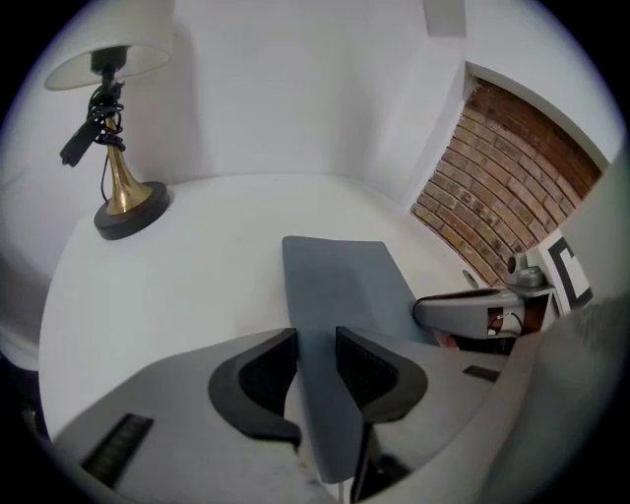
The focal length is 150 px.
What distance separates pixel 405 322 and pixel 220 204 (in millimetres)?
304

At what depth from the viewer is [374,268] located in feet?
0.588

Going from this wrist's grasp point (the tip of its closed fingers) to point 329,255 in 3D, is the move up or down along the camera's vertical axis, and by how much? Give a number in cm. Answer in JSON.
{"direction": "up", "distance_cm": 4.9}

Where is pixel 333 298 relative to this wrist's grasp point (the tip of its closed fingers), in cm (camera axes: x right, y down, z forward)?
(0.7, -0.7, 3.1)

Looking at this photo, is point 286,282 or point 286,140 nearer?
point 286,282

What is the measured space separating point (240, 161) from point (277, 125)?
0.117 metres

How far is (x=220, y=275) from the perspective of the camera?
0.131m

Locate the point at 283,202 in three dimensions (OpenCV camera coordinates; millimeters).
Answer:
(-62, -89, 257)

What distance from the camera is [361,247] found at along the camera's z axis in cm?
20.0

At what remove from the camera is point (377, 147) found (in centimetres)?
50.2

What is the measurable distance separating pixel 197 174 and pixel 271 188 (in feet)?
0.543

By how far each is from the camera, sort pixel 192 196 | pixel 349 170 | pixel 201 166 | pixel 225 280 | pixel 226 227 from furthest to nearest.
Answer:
pixel 349 170 → pixel 201 166 → pixel 192 196 → pixel 226 227 → pixel 225 280

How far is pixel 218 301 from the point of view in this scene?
0.113 metres

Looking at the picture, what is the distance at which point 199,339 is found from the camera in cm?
8.8

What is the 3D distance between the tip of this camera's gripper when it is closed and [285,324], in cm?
4.0

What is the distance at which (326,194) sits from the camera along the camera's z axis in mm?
332

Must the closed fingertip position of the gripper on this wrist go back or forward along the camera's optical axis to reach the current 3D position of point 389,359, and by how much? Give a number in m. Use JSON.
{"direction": "back", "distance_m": 0.055}

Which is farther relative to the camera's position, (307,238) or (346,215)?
(346,215)

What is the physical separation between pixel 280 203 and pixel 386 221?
0.780 feet

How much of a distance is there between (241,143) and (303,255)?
29.3 cm

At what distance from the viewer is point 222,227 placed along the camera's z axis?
0.575 ft

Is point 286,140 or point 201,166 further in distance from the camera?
point 286,140

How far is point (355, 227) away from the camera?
26.1 centimetres

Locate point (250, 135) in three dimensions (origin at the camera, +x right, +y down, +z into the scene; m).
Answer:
(-0.143, -0.249, 0.254)

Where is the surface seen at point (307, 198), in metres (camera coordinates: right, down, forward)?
(-0.020, -0.108, 0.291)

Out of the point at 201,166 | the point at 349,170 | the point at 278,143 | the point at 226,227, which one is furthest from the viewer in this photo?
the point at 349,170

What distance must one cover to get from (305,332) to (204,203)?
0.790 ft
